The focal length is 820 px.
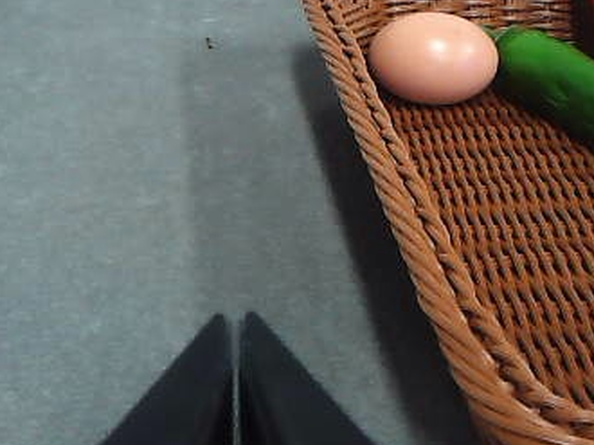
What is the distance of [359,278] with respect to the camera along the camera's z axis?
0.32 m

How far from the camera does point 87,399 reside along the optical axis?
264 millimetres

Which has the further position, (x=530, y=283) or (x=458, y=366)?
(x=530, y=283)

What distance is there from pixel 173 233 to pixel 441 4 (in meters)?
0.19

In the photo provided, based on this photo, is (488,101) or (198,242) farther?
(488,101)

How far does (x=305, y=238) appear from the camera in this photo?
334 millimetres

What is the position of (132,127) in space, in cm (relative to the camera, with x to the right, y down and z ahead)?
(-8.0, -4.6, 39.3)

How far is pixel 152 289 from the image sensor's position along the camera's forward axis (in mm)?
305

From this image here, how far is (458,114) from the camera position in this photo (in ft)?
1.30

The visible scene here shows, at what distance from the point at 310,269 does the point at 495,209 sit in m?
0.08

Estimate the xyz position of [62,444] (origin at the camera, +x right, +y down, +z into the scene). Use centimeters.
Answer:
(-7.1, 6.6, 25.0)

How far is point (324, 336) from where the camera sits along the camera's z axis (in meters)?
0.29

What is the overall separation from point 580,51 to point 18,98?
0.29 meters

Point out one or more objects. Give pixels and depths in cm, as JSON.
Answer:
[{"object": "basket", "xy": [548, 301], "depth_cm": 29.7}, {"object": "tan egg", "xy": [434, 54], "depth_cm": 37.9}]

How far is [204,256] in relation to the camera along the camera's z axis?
0.32 metres

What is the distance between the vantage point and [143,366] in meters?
0.28

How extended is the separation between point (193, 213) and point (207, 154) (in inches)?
1.82
